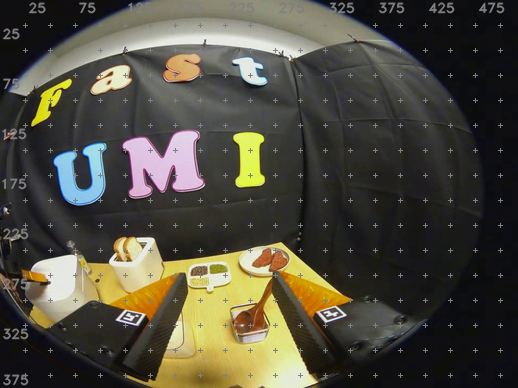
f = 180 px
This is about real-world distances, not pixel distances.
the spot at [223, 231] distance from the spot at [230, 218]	3 inches
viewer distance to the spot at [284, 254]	25 inches
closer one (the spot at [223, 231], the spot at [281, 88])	the spot at [223, 231]
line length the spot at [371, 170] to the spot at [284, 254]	25 inches
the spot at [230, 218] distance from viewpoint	33 inches
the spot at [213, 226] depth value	32 inches
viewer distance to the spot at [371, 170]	29 inches
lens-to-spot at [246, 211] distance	35 inches
